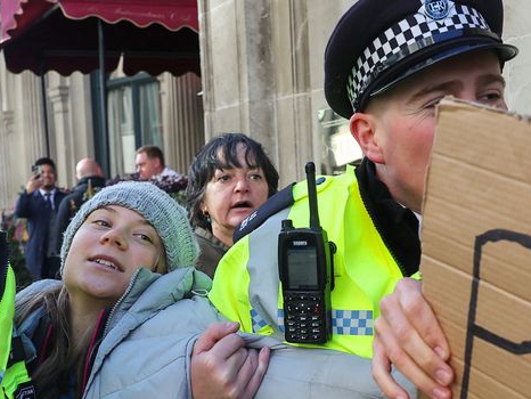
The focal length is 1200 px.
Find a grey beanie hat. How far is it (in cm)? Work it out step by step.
Position in the image: (149, 211)
Endpoints: (84, 203), (192, 233)
Size in pixels = √((192 - 84)² + (233 - 203)²) = 112 px
Actual size ≈ 18.0 cm
Depth = focal length · actual size / size in pixels = 1200 · 18.0 / 112 = 192.9 cm
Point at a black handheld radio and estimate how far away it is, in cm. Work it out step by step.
Position in the image: (305, 274)
Endpoints: (305, 164), (308, 342)
Size in pixels = √((308 - 305)² + (342 - 164)²) = 178 px
Actual size ≈ 21.5 cm
Depth = focal length · actual size / size in pixels = 1200 · 21.5 / 178 = 144.9 cm
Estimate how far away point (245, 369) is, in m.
1.45
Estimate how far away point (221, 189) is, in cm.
267.8
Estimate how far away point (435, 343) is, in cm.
118.0
